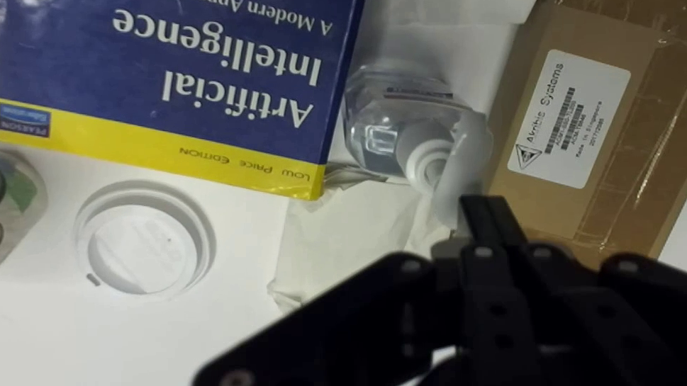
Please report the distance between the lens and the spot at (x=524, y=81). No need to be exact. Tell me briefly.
I'd say 30 centimeters.

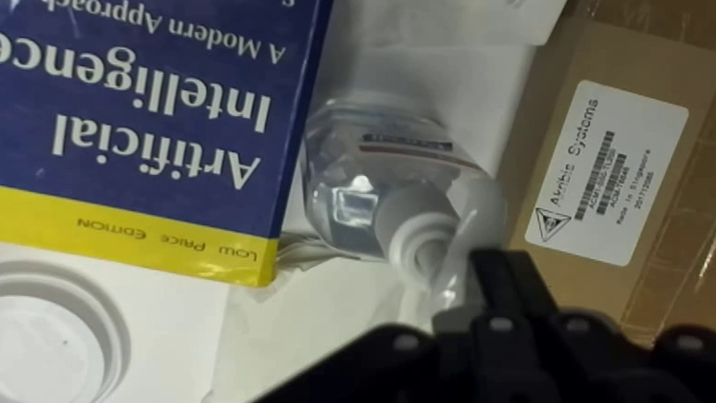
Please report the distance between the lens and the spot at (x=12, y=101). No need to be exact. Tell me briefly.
I'd say 27 centimeters.

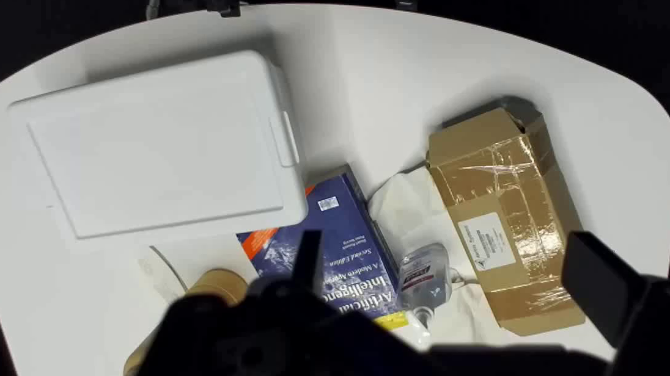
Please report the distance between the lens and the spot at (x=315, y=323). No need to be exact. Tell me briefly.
I'd say 10 centimeters.

